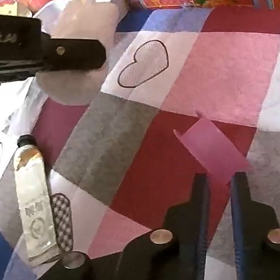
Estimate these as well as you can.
Tell me the distance between the camera and the surface at (95, 157).
Options: 0.106 m | 0.220 m
0.220 m

What depth would a depth sensor at the camera report for the small tube at (36, 205)?
Options: 0.229 m | 0.403 m | 0.130 m | 0.710 m
0.229 m

Distance of the surface at (92, 234) from camera < 0.3 m?
Options: Yes | No
Yes

